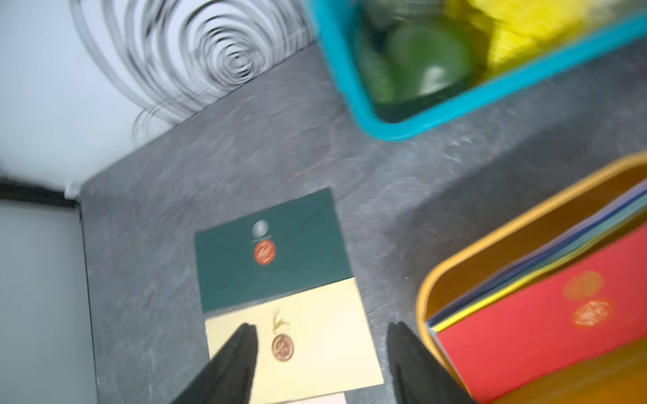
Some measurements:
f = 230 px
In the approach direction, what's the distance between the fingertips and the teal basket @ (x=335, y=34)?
18.9 centimetres
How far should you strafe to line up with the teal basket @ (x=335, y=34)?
Right 1.3 centimetres
